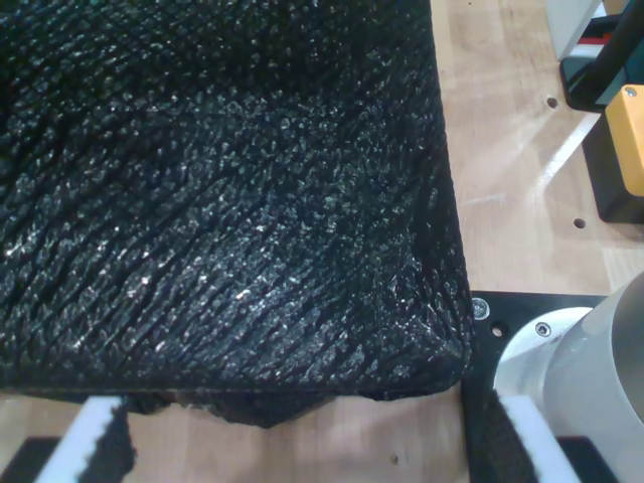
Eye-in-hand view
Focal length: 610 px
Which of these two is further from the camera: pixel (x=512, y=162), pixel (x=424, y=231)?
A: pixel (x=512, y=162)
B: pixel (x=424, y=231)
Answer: A
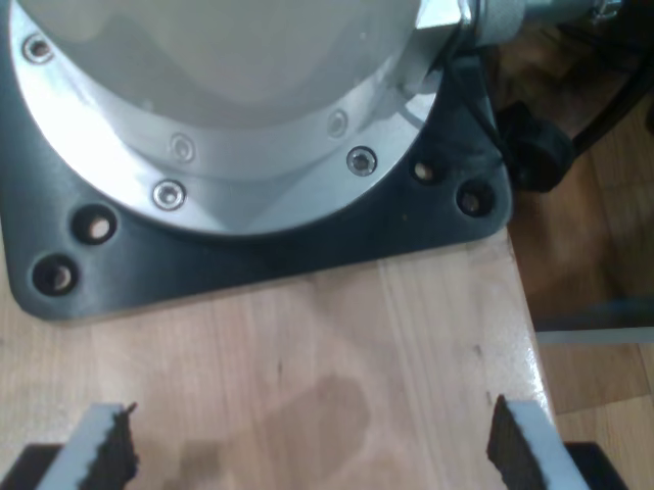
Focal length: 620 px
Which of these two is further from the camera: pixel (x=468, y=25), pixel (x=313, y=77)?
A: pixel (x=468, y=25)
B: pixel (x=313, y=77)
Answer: A
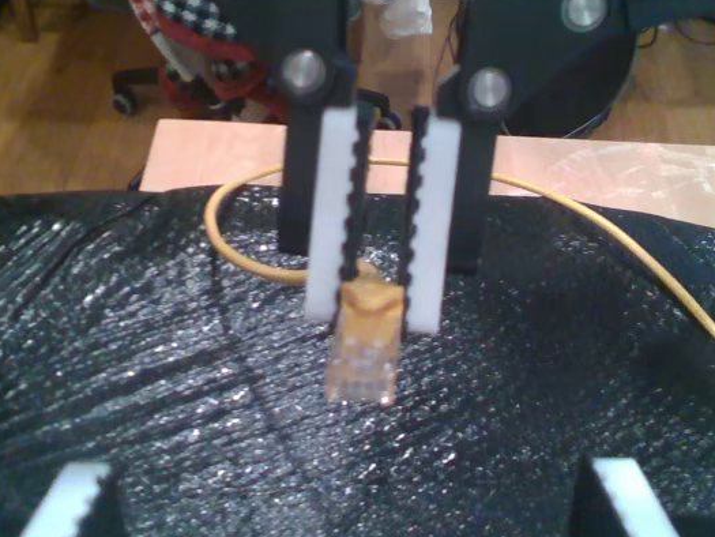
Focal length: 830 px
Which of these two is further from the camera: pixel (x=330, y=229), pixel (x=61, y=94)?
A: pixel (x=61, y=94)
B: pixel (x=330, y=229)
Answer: A
